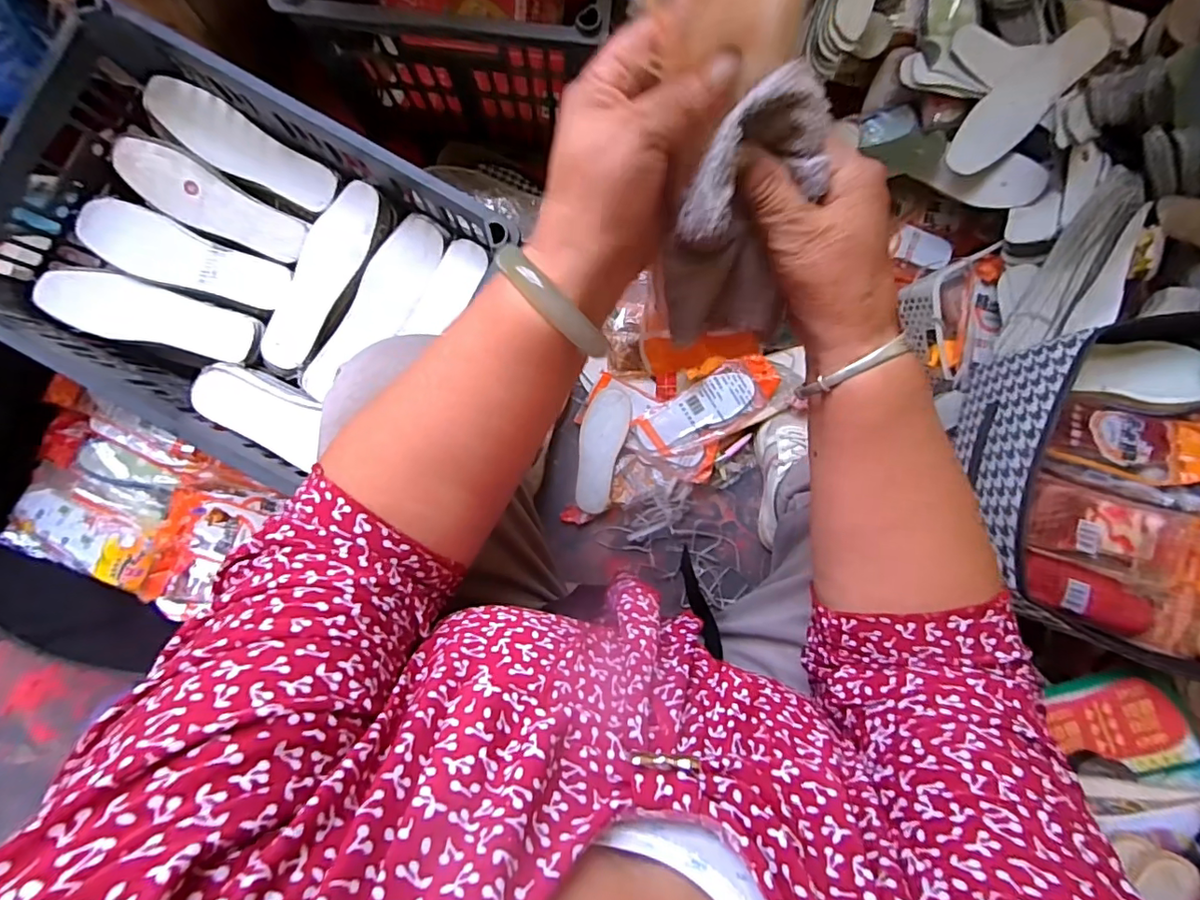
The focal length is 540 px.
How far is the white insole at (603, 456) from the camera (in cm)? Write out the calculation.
Edges: (616, 382), (581, 511)
Actual span ~ 19.6 cm
Span in the image = sqrt((616 - 581)**2 + (511 - 382)**2) = 134 px
Depth = focal length * actual span / span in the image = 540 * 19.6 / 134 = 79.0 cm
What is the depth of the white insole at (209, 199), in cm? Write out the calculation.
Edges: (111, 148), (299, 254)
Actual span ~ 24.3 cm
Span in the image = sqrt((299 - 111)**2 + (254 - 148)**2) = 216 px
Depth = focal length * actual span / span in the image = 540 * 24.3 / 216 = 60.8 cm
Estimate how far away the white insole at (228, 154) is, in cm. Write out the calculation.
Edges: (145, 84), (330, 203)
Actual span ~ 25.1 cm
Span in the image = sqrt((330 - 145)**2 + (203 - 84)**2) = 220 px
Depth = focal length * actual span / span in the image = 540 * 25.1 / 220 = 61.6 cm
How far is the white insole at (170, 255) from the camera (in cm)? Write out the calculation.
Edges: (77, 216), (280, 301)
Actual span ~ 24.9 cm
Span in the image = sqrt((280 - 77)**2 + (301 - 216)**2) = 220 px
Depth = focal length * actual span / span in the image = 540 * 24.9 / 220 = 61.1 cm
